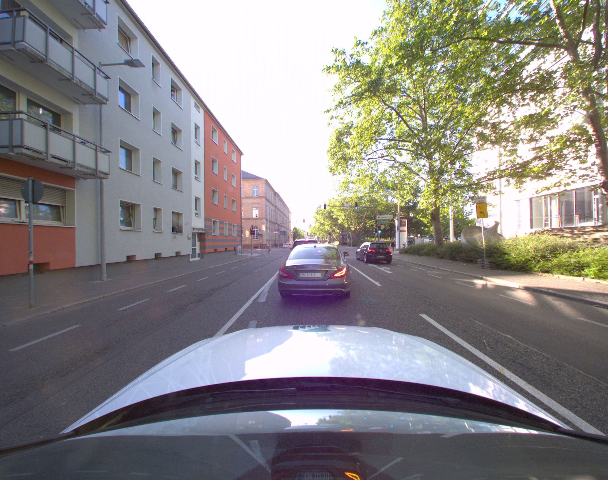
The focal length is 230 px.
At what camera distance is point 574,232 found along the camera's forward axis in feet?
47.8

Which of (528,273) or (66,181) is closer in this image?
(66,181)

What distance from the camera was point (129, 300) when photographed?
254 inches

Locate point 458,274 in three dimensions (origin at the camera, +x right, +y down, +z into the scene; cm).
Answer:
(665, 157, 1004)

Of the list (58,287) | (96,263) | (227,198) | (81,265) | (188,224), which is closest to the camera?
(58,287)

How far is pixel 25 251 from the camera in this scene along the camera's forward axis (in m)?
6.82

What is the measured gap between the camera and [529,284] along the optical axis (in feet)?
24.0

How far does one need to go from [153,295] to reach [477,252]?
14639 millimetres

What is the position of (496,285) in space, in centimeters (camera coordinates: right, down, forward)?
(631, 155, 763)

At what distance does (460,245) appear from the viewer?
13.6 metres

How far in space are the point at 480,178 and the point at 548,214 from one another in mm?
13820

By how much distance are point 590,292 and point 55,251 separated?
1604 centimetres

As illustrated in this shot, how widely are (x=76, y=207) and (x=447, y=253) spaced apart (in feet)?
61.7

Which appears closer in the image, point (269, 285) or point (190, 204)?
point (269, 285)

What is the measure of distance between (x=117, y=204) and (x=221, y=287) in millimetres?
6487

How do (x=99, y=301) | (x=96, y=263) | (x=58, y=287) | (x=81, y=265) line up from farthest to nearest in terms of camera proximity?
1. (x=96, y=263)
2. (x=81, y=265)
3. (x=58, y=287)
4. (x=99, y=301)

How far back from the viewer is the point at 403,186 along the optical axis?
65.0 ft

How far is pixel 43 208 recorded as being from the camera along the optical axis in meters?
7.62

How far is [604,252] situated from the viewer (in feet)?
23.4

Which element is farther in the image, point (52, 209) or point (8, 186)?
point (52, 209)

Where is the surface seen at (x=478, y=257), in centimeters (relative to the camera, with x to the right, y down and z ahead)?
(884, 95, 1184)

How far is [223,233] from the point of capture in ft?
72.5

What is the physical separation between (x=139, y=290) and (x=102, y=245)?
3.02 m
